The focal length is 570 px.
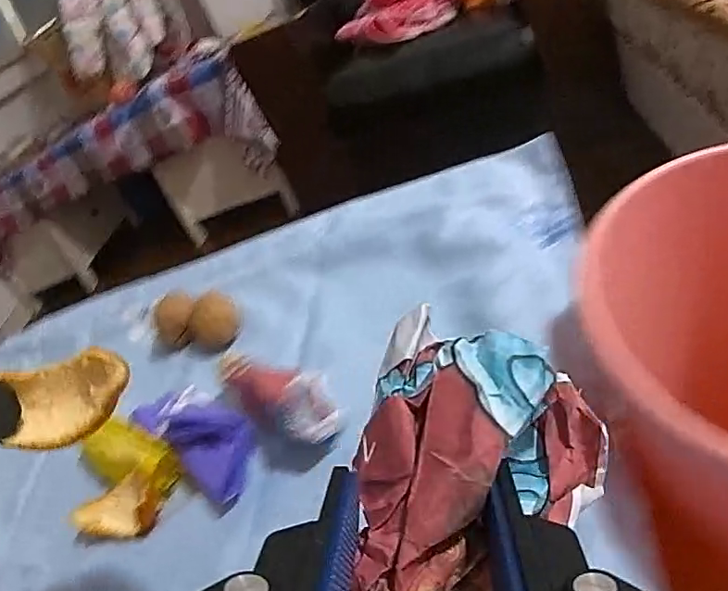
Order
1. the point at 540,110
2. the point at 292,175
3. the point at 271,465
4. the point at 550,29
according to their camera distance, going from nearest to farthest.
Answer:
the point at 271,465 < the point at 550,29 < the point at 540,110 < the point at 292,175

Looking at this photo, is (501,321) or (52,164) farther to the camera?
(52,164)

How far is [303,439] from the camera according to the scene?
25.4cm

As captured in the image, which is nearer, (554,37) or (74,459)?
(74,459)

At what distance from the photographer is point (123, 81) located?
158.4cm

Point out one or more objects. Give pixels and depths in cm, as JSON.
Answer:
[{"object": "crumpled red-and-blue wrapper", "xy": [462, 446], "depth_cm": 10.8}]

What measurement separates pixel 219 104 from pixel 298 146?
25.7 centimetres

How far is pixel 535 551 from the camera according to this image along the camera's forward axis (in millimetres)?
85

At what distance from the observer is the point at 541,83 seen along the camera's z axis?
1.284m

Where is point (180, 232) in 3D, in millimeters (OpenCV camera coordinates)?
(-660, -228, 1970)

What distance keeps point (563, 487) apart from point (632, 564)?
8.4 cm

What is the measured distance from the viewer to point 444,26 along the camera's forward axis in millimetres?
1396

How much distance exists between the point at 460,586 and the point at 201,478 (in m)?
0.184

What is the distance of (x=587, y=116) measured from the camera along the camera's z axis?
131.1cm

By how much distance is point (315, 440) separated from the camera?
252 mm

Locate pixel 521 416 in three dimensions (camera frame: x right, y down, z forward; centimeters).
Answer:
(3.1, 2.4, 10.9)

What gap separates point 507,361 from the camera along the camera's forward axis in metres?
0.117

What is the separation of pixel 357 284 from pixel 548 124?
1178mm
